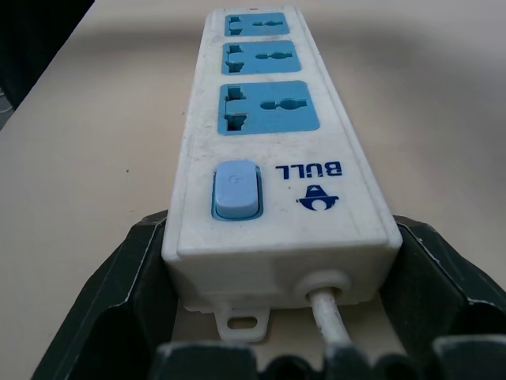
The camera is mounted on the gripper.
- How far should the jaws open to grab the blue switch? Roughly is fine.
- about 1 cm
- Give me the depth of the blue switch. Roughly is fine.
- about 8 cm
